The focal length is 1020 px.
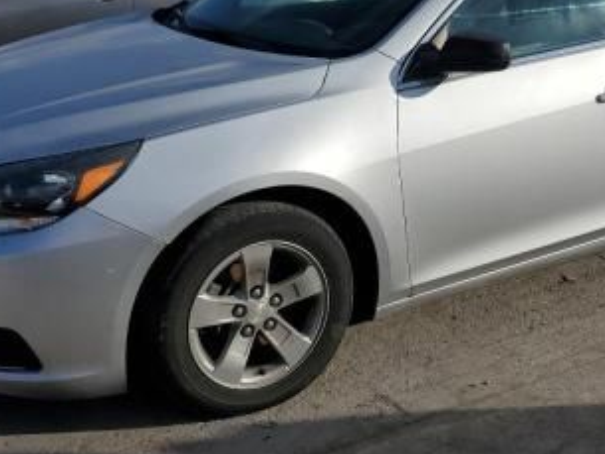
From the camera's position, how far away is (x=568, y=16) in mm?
3724

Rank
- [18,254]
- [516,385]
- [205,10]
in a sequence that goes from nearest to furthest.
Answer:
[18,254] < [516,385] < [205,10]

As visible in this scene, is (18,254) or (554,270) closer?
(18,254)

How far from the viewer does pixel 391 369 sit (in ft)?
11.8

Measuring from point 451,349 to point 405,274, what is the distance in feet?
1.52

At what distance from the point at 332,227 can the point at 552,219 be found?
0.88m

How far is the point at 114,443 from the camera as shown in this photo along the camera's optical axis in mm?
3200

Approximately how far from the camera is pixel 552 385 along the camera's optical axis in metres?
3.46

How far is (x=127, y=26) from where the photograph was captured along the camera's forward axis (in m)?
4.19

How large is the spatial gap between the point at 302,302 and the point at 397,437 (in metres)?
0.51

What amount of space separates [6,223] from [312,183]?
882 millimetres

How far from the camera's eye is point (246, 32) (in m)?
3.83

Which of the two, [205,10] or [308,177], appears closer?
[308,177]

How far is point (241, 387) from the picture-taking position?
3256 millimetres

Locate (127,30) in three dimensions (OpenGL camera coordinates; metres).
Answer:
(-0.69, 0.78, -4.11)

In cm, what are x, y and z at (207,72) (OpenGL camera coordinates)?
(-31, 51, -339)

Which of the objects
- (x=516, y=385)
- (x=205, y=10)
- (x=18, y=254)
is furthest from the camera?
(x=205, y=10)

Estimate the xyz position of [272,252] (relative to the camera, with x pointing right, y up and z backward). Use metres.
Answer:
(-0.09, -0.08, -3.17)

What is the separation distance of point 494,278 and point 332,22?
109 centimetres

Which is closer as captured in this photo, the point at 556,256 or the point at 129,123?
the point at 129,123

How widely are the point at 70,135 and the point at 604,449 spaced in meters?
1.84

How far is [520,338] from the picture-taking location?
3.81 metres

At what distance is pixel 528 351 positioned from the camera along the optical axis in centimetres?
370
